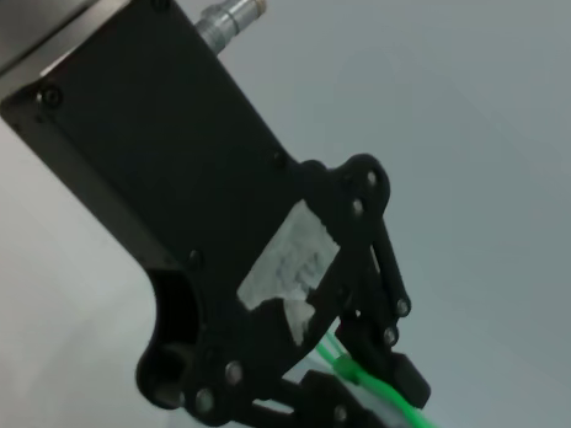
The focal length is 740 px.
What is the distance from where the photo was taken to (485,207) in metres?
0.442

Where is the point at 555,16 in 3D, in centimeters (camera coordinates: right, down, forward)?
(15.3, -11.2, 42.4)

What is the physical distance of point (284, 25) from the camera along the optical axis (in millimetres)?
508

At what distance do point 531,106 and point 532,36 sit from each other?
40 millimetres

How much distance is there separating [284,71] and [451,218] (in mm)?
154

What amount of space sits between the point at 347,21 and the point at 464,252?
0.550ft

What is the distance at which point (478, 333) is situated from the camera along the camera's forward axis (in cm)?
44.6

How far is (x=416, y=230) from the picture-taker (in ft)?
1.520

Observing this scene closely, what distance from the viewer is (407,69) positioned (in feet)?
1.528

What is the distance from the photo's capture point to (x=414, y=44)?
0.464m

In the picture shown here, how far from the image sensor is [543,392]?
1.399 ft

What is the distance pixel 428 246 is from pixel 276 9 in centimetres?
19.3

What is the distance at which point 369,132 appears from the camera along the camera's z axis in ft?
1.570

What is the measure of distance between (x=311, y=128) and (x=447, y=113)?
9.4cm

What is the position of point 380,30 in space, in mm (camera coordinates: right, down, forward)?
(61, -117, 474)

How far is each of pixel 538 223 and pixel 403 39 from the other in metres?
0.141

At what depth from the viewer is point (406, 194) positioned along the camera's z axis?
46.6 cm

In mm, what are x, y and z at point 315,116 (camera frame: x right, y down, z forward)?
(20, -66, 499)
